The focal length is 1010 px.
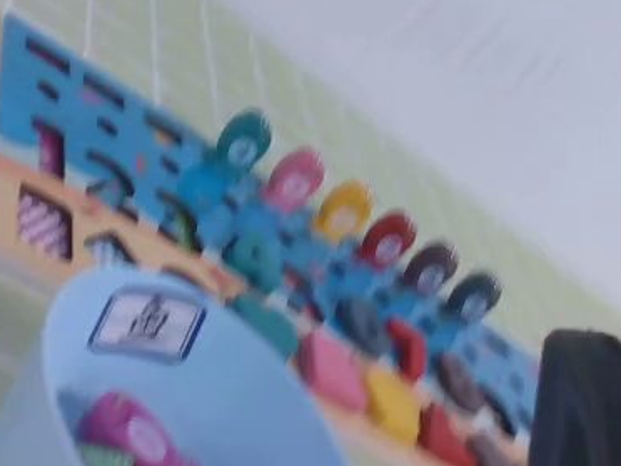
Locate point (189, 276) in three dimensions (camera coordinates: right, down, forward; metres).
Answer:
(-0.052, 0.019, 0.431)

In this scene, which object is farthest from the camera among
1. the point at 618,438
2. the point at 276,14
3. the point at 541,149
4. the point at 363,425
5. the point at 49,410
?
the point at 541,149

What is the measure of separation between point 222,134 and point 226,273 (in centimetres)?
10.1

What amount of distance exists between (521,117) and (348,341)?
42.9cm

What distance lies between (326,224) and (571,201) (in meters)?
0.42

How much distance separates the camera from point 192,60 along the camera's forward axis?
2.074 feet

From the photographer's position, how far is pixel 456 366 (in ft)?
1.85

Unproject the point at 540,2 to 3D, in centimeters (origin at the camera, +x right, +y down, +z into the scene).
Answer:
(17.9, -18.1, 80.6)

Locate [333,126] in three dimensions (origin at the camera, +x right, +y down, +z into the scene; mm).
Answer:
(17, -79, 752)

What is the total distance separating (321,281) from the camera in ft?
1.72

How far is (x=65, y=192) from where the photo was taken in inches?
15.93

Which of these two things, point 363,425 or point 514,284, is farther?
point 514,284

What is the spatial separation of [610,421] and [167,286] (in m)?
0.25

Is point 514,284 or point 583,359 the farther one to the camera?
point 514,284

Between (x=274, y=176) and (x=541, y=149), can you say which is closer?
(x=274, y=176)

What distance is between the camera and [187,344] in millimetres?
340

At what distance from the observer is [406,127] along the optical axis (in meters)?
0.85

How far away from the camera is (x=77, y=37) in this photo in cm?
52.9

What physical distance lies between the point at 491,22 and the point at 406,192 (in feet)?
0.53

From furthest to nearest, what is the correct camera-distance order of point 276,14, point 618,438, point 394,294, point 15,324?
1. point 276,14
2. point 394,294
3. point 15,324
4. point 618,438

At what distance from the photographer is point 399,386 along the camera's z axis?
1.621 ft

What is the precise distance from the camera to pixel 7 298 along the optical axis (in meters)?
0.34

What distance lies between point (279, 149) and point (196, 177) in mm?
140
